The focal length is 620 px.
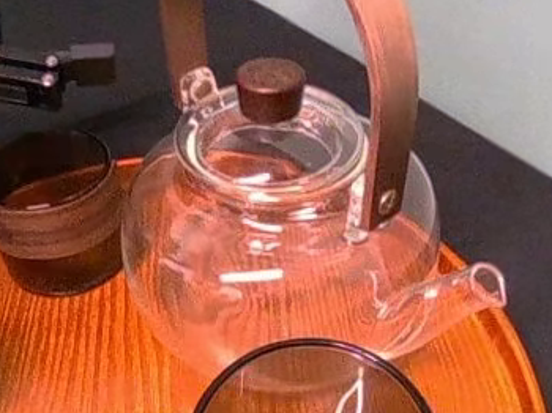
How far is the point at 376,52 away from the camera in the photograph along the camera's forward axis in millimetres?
185

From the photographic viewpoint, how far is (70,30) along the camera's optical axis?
23.47 inches

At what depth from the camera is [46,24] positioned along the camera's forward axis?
0.611 m

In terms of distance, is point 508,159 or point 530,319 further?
point 508,159

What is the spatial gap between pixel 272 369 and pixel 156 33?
1.522ft

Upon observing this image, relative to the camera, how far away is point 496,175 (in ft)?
1.294

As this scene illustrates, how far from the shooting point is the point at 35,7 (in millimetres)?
643

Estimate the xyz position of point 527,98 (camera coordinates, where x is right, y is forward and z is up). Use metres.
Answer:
(0.160, 0.396, 0.068)

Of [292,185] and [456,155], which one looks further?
[456,155]

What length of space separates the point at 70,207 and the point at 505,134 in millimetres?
288

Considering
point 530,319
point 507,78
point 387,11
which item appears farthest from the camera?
point 507,78

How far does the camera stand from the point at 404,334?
237mm

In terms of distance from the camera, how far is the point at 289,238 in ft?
0.768

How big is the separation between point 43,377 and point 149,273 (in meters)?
0.074

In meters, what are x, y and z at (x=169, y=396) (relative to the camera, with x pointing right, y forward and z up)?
(-0.047, 0.269, -0.084)

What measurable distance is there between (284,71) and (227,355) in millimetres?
116

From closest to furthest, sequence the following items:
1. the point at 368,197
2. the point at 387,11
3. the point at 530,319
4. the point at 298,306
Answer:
the point at 387,11, the point at 368,197, the point at 298,306, the point at 530,319

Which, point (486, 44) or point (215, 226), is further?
point (486, 44)

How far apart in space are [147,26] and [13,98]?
334 millimetres

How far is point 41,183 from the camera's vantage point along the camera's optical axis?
1.125 ft

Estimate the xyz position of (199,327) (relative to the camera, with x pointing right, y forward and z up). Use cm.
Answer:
(-3.1, 25.4, -5.0)

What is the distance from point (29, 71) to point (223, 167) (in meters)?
0.102

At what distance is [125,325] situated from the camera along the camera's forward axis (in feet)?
0.995
